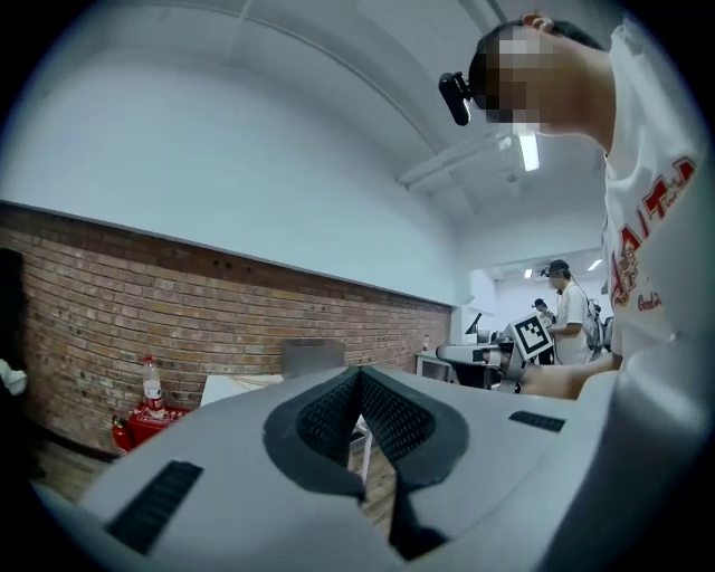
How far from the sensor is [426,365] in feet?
6.366

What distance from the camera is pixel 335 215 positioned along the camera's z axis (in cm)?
118.2

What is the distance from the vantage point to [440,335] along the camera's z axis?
2.447m

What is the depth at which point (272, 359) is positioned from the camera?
0.932 metres

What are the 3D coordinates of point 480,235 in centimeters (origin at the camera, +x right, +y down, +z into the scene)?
(223.8, -91.3, 259.4)

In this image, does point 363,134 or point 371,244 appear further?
point 363,134

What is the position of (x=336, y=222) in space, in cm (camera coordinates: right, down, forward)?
(-14.8, -45.7, 118.2)

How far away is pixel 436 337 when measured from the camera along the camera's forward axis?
234.1 centimetres

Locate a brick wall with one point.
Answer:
(168,293)

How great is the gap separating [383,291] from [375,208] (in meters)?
0.796

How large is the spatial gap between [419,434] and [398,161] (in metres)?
2.557

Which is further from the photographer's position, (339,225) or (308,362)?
(339,225)

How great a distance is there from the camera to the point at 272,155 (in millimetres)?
881

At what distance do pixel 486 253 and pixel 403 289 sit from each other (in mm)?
2090

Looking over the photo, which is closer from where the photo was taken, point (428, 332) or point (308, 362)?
point (308, 362)

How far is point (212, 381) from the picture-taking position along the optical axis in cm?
63.7

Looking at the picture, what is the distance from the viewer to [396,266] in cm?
158.3

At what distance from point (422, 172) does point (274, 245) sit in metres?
1.823
